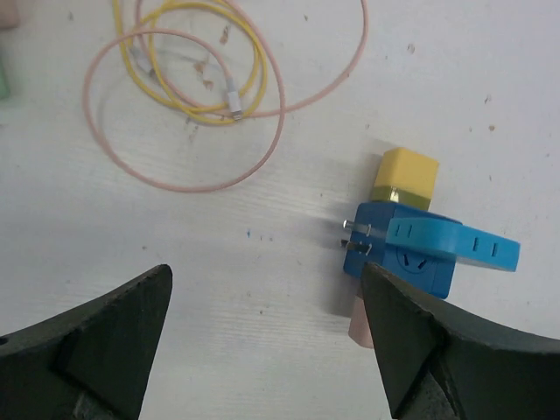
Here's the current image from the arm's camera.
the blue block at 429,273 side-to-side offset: Right: 0.109 m.
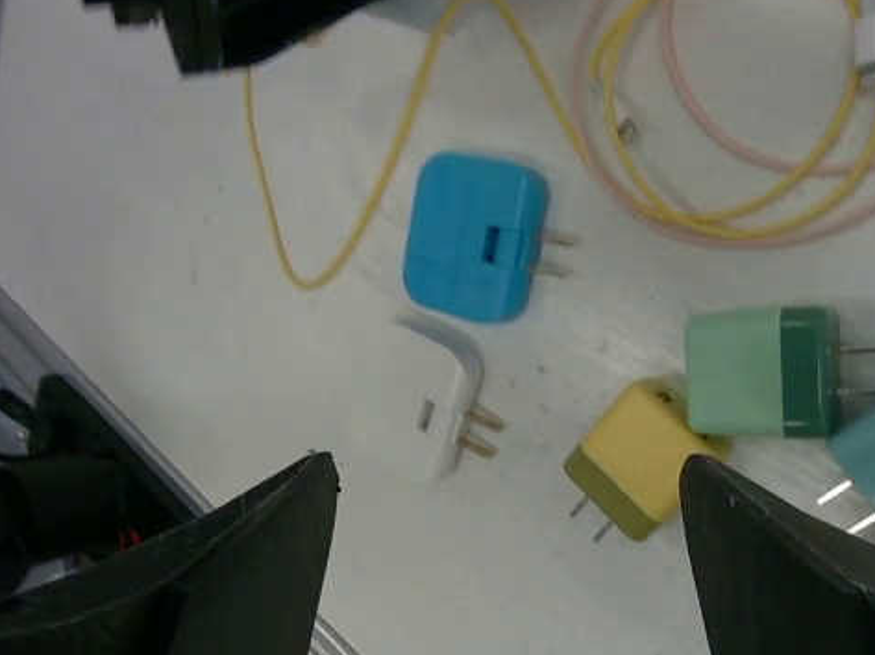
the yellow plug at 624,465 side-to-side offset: Right: 0.040 m.
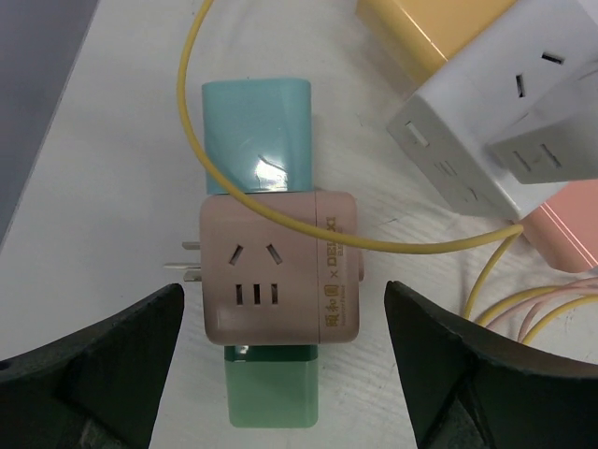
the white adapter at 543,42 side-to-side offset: Right: 0.087 m.
